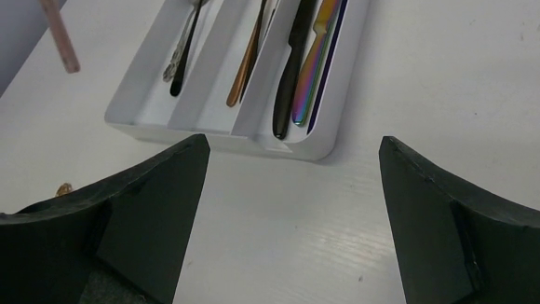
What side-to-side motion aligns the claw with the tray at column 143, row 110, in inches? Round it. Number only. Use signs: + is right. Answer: -7
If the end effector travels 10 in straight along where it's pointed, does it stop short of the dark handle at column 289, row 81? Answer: no
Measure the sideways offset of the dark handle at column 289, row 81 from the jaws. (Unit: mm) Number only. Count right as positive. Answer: -11
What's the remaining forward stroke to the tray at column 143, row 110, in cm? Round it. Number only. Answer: 18
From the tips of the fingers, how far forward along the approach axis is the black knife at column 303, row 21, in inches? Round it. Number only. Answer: 8
